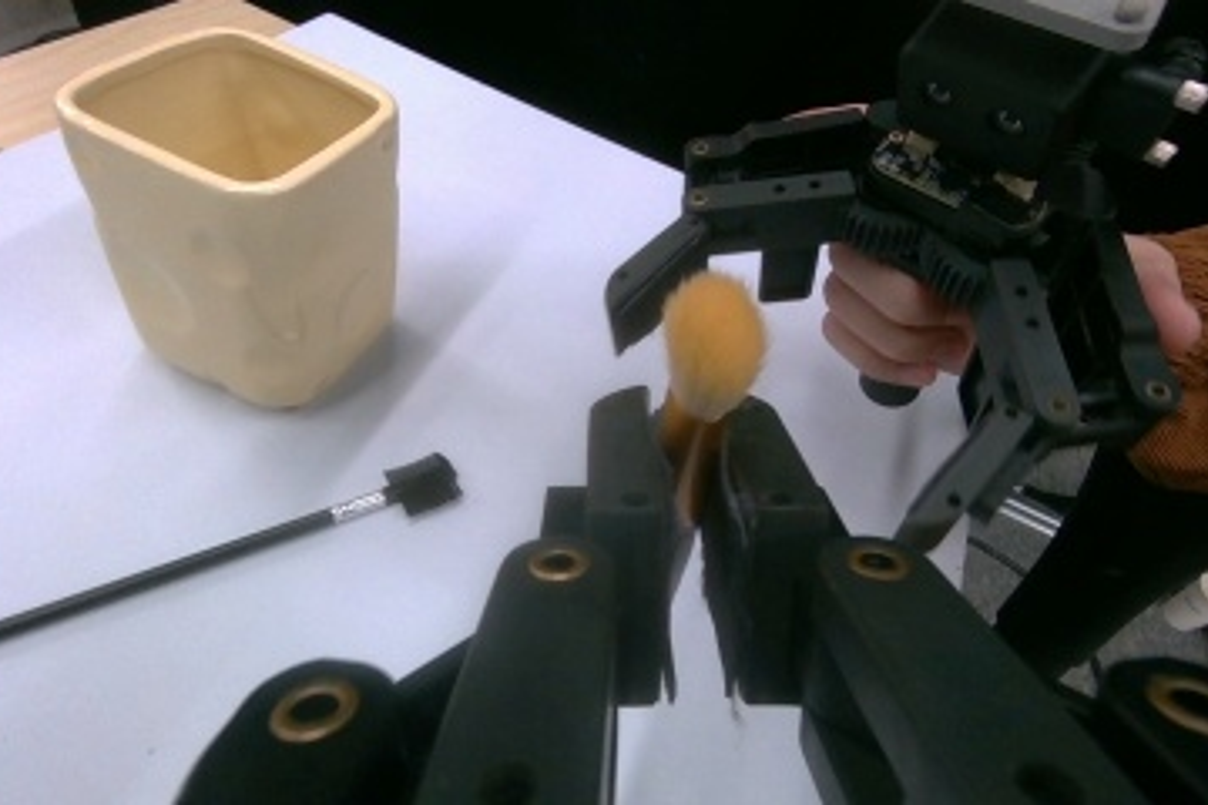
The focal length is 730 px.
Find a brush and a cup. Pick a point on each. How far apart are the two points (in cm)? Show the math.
Brush: at (421, 484), depth ≈ 28.4 cm
Cup: at (229, 139), depth ≈ 28.4 cm
Difference in the image plane ≈ 15.6 cm
Depth difference = 28.4 - 28.4 = 0.0 cm
Straight-line distance = sqrt(difference in the image plane^2 + depth difference^2) = sqrt(15.6^2 + 0.0^2) = 15.6 cm
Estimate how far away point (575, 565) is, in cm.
7.1
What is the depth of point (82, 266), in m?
0.32
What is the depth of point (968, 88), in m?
0.18
